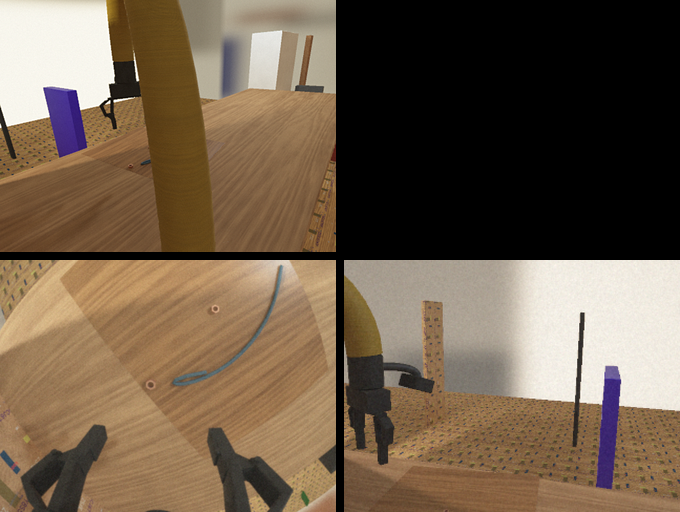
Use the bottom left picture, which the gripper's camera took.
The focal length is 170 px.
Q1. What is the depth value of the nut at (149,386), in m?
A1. roughly 0.233 m

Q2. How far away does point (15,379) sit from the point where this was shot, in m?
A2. roughly 0.234 m

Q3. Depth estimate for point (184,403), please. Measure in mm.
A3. roughly 247 mm

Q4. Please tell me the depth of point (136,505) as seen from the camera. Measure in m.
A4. roughly 0.356 m

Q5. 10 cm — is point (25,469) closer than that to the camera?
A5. no

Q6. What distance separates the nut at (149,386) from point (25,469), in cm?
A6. roughly 38.7 cm

